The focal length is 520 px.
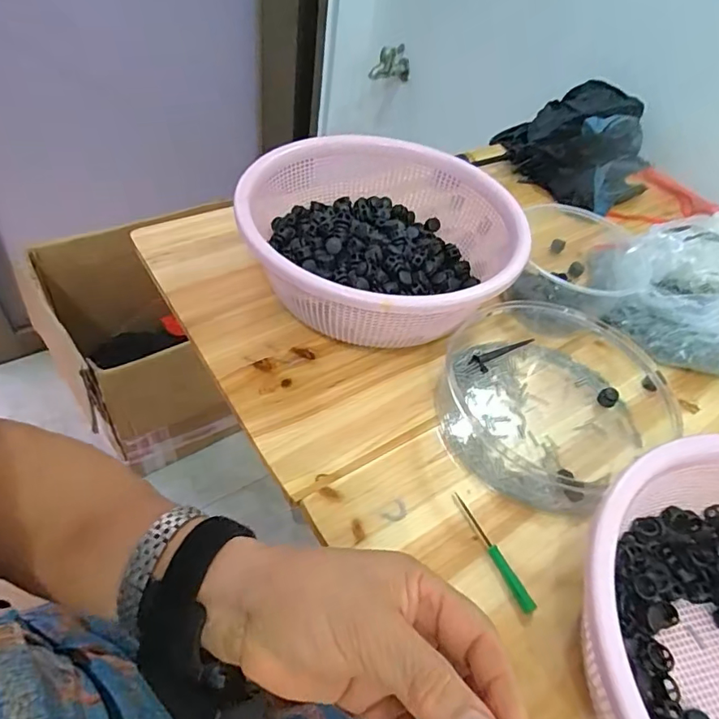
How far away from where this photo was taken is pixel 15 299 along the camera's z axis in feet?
4.349

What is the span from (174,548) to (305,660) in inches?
3.26

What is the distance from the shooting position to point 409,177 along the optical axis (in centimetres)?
75.4

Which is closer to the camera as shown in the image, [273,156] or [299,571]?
[299,571]

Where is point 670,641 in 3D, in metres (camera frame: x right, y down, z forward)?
(0.214, 0.194, 0.358)

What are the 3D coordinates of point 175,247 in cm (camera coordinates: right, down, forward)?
(-20.7, -12.6, 58.6)

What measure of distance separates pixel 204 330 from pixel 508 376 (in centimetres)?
30.1

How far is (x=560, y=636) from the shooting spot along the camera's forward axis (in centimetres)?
35.7

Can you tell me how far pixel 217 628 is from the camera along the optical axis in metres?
0.230

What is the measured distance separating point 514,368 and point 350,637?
367 mm

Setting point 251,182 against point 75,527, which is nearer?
point 75,527

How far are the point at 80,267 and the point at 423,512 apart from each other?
1.065 m

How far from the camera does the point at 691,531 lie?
15.48 inches

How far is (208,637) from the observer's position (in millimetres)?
238

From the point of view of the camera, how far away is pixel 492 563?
0.386 meters

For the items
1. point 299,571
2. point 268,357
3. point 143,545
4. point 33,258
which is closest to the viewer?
point 299,571

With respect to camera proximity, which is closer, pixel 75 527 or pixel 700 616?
pixel 75 527

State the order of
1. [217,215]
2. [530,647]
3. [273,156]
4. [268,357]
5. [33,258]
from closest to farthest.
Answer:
[530,647], [268,357], [273,156], [217,215], [33,258]

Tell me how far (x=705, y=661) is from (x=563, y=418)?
8.10 inches

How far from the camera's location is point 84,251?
1145 mm

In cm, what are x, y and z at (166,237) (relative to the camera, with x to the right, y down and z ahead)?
(-22.1, -14.0, 59.6)

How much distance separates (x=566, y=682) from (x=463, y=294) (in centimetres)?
28.4

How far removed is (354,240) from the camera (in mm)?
513
